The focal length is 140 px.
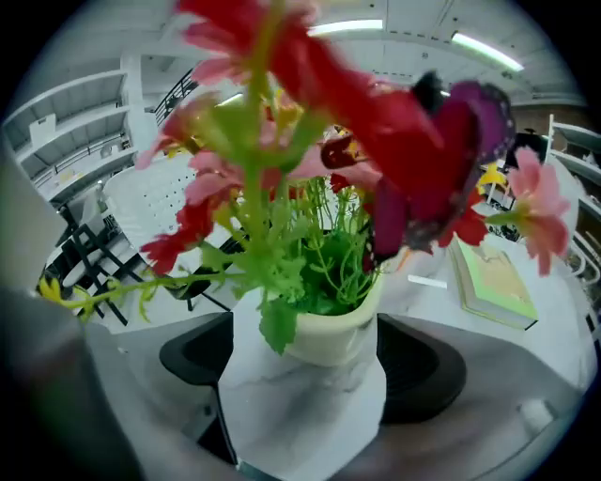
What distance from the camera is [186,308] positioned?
2.013 ft

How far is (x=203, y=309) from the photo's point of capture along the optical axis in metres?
0.61

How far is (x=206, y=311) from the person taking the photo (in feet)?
1.98

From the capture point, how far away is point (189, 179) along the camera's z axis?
388mm
